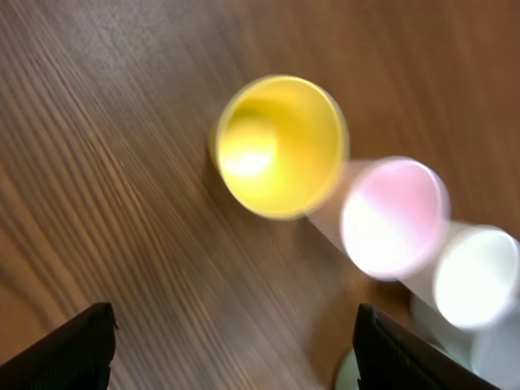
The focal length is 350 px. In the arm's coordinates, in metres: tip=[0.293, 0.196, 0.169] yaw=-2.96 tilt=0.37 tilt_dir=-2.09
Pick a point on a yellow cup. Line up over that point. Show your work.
Yellow cup: pixel (277, 142)
Going straight down, the gripper lands at: (177, 198)
Error right in the picture ≈ 0.078 m
Error up in the picture ≈ 0.044 m
Picture right, in the arm's axes = (cos(yaw), sin(yaw)) = (cos(-2.96), sin(-2.96)) = (-0.984, -0.181)
Picture up, in the arm's axes = (-sin(yaw), cos(yaw)) = (0.181, -0.984)
Move = error right × picture right + error up × picture up = 0.078 × (-0.984, -0.181) + 0.044 × (0.181, -0.984) = (-0.069, -0.057) m
New position = tip + move = (0.293, 0.196) + (-0.069, -0.057) = (0.224, 0.139) m
Length of the move = √((-0.069)² + (-0.057)²) = 0.089 m
Lined up already (within 0.02 m)? 0.089 ≥ 0.02, so no
